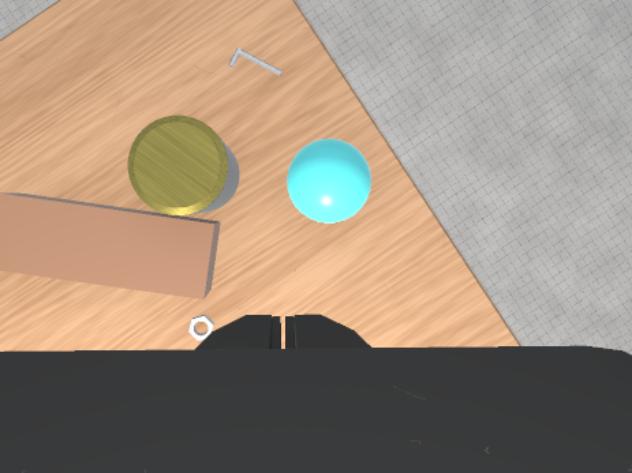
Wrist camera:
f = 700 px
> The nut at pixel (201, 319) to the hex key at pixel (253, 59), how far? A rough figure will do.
0.19 m
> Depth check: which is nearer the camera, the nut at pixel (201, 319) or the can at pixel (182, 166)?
the can
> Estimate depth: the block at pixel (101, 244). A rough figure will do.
0.44 m
